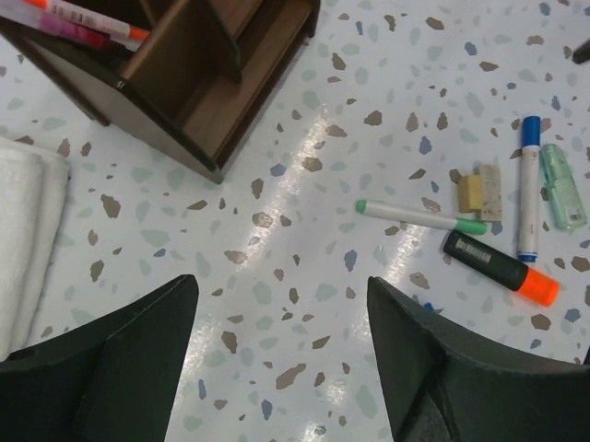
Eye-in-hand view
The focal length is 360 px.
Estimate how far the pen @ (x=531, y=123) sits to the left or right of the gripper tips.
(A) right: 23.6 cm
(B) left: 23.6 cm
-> A
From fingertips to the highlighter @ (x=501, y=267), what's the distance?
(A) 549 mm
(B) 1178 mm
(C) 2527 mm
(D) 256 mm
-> D
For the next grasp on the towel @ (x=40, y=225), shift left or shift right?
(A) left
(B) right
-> A
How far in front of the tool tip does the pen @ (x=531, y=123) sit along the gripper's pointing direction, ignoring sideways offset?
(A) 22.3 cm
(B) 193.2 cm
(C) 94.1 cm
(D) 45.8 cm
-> A
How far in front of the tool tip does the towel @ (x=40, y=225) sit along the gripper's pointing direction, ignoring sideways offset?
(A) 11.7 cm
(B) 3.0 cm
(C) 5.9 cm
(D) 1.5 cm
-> A
